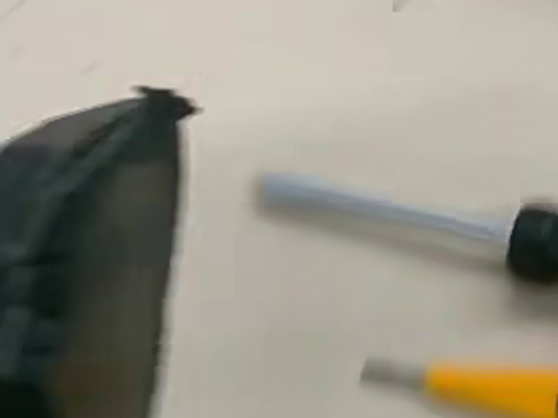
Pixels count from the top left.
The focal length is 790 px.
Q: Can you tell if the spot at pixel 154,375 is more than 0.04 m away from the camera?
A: Yes.
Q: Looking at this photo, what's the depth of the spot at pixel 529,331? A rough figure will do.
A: Around 20 cm.
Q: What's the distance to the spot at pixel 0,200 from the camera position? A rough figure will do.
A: 7 cm, roughly.
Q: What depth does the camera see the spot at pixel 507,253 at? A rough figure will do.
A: 20 cm from the camera.
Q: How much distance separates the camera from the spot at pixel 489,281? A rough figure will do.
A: Estimated at 21 cm.
